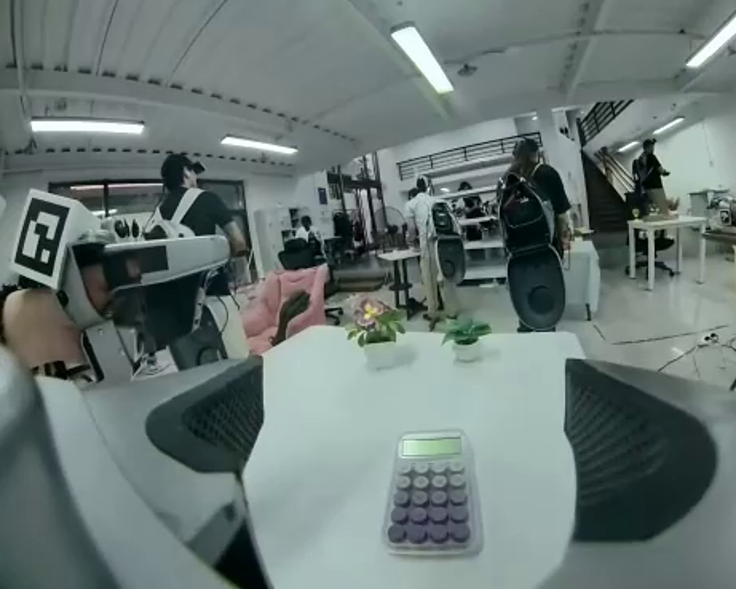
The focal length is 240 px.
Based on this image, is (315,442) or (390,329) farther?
(390,329)

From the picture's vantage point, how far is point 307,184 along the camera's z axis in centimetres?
544.3

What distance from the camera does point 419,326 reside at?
2.570m

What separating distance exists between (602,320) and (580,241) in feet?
2.659

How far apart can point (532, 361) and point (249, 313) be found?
202.3 cm

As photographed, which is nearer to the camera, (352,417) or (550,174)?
(352,417)

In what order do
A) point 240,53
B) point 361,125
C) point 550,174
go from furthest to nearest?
point 361,125
point 240,53
point 550,174

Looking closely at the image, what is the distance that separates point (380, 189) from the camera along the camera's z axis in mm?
5087

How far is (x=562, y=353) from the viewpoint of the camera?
0.397 metres

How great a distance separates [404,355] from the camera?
0.567 meters

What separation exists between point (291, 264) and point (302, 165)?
2.940 meters

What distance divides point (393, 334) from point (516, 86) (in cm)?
399.5

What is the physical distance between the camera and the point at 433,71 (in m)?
1.579

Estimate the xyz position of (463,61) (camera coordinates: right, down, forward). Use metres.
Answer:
(1.000, -2.585, 1.778)

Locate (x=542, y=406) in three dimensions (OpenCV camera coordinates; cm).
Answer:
(25.8, 18.5, 30.8)

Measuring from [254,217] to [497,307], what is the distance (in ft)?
15.790

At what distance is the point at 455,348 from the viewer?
1.576 ft

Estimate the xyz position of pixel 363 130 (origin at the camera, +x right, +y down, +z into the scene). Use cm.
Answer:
(-16.8, -292.5, 372.0)

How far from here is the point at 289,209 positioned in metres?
5.006

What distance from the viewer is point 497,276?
3.347m

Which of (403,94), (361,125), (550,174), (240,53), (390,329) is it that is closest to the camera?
(390,329)

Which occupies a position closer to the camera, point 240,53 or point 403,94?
point 240,53

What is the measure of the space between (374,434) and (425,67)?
2.554m
